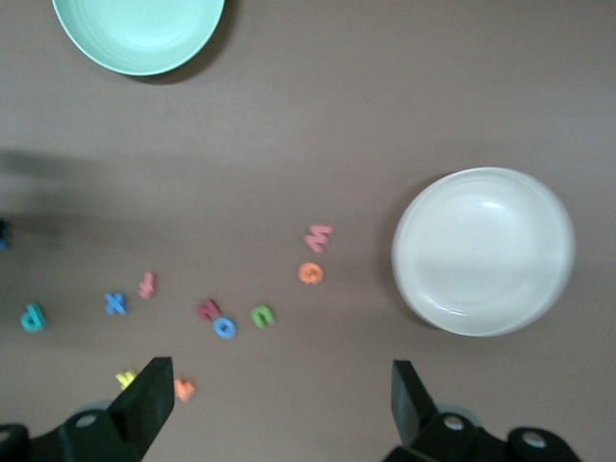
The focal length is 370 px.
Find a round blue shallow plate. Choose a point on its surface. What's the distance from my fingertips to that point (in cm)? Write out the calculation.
Where the fingertips would meet: pixel (285, 368), depth: about 16.4 cm
Round blue shallow plate: pixel (136, 38), depth: about 44.2 cm
Forward = object depth - fingertip depth = 44.2 - 16.4 = 27.8 cm
Right of the fingertips: about -19.8 cm
Down from the fingertips: about -29.3 cm
Total distance = sqrt(forward^2 + right^2 + down^2) = sqrt(27.8^2 + (-19.8)^2 + (-29.3)^2) = 45.0 cm
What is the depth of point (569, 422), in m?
0.473
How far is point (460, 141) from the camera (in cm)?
43.9
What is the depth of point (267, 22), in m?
0.435
